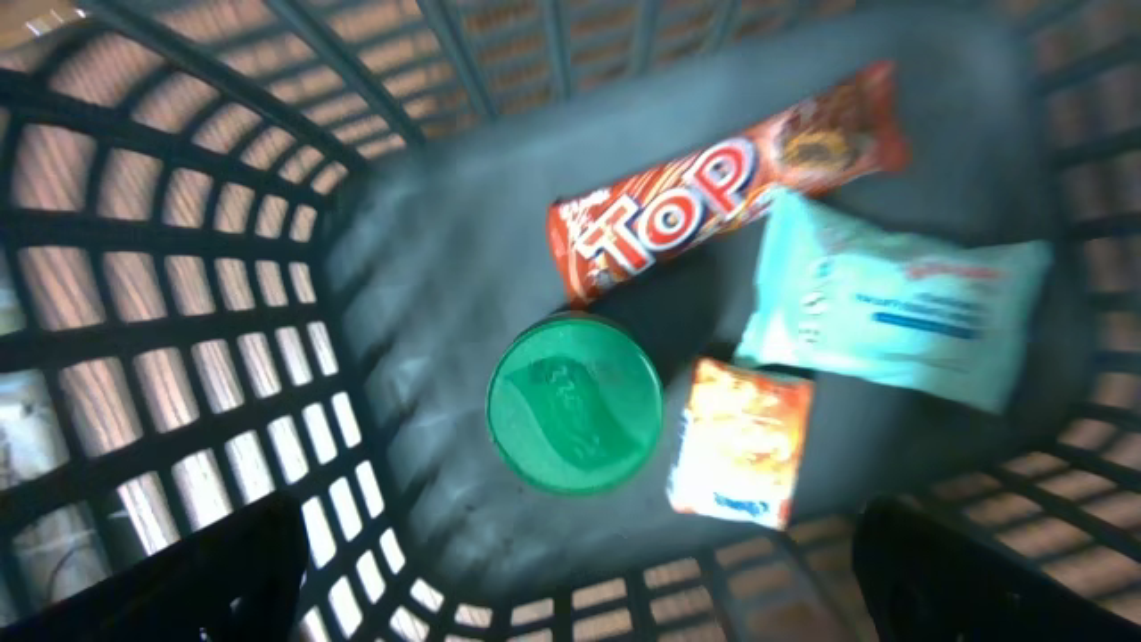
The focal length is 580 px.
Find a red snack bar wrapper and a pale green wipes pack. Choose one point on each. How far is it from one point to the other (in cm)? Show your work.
Red snack bar wrapper: at (829, 141), depth ≈ 27.1 cm
Pale green wipes pack: at (888, 309), depth ≈ 26.5 cm
Gap in the image plane ≈ 8.3 cm
Depth gap = 27.1 − 26.5 = 0.6 cm
Distance = √(gap in the image plane² + depth gap²) = √(8.3² + 0.6²) = 8.3 cm
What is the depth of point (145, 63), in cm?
16.0
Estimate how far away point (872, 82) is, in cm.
27.4
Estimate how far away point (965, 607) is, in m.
0.069
